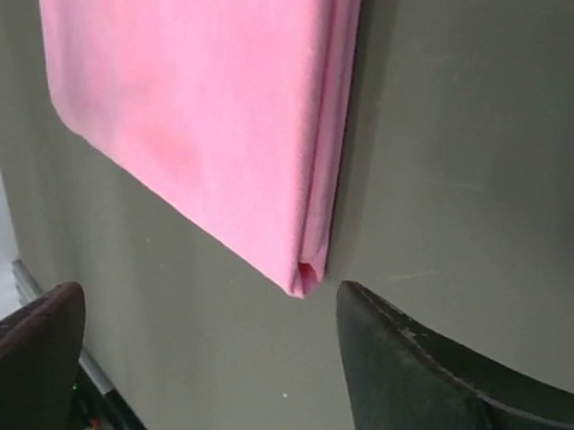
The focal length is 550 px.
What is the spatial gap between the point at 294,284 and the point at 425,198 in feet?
0.227

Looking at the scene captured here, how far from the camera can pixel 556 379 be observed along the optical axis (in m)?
0.168

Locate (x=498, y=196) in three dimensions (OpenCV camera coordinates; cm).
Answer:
(6.0, -0.5, 16.5)

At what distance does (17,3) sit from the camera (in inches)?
17.63

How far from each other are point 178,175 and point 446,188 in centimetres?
14.5

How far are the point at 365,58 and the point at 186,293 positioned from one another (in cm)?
21.2

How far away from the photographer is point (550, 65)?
144 mm

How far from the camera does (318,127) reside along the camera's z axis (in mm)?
194

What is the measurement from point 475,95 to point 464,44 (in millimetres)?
14

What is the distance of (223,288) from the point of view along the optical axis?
1.016ft

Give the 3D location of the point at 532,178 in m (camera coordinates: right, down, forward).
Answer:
(0.065, -0.010, 0.156)

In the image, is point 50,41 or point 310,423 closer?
point 310,423

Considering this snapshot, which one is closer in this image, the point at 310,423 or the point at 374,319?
the point at 374,319

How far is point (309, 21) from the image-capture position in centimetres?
17.8

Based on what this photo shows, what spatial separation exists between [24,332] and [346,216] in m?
0.139

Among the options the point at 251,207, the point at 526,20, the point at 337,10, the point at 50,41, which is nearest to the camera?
the point at 526,20

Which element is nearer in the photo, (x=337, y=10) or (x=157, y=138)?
(x=337, y=10)

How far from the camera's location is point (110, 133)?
31.2cm

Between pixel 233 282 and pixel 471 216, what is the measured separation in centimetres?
15.5

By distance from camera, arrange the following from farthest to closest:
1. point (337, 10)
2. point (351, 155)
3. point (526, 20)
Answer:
1. point (351, 155)
2. point (337, 10)
3. point (526, 20)

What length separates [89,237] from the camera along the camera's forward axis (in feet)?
1.565

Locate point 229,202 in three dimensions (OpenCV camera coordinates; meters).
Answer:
(-0.026, -0.006, 0.248)

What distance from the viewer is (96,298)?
0.516 metres
